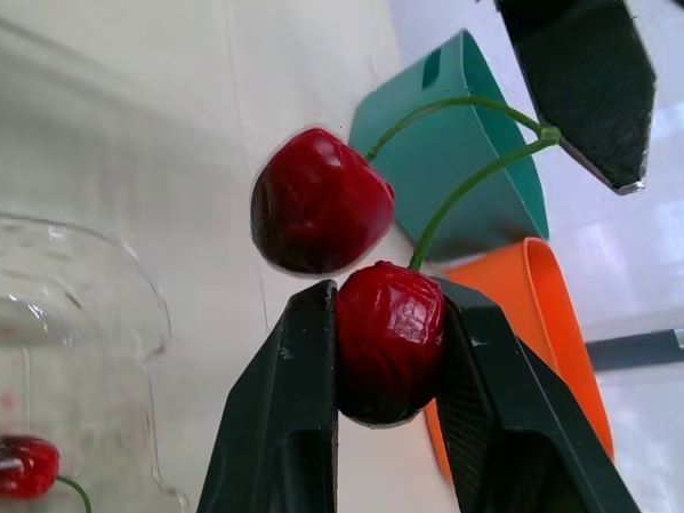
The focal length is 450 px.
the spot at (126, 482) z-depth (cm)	22
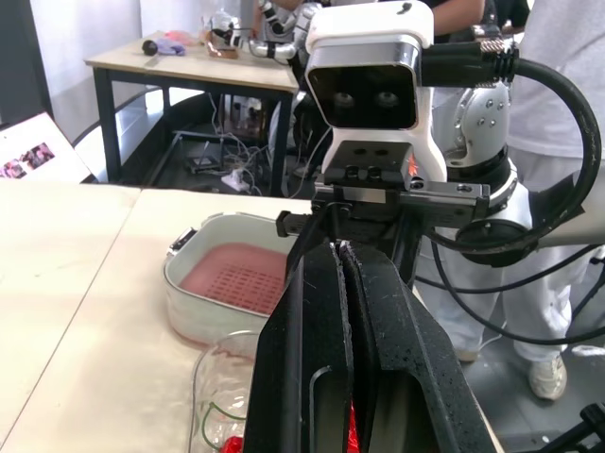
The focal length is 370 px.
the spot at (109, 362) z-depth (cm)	34
